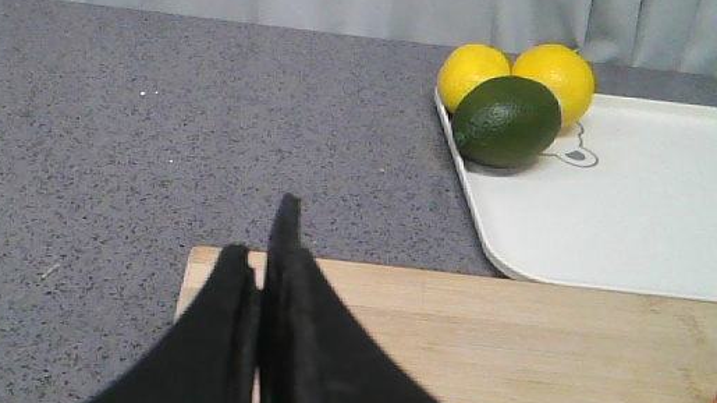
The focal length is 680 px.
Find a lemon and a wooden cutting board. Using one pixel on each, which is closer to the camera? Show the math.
Lemon: at (554, 66), depth ≈ 54.9 cm
Wooden cutting board: at (595, 381), depth ≈ 33.6 cm
Depths: 33.6 < 54.9
Answer: wooden cutting board
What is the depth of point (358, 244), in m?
0.430
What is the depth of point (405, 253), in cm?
42.6
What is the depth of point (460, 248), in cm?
43.5
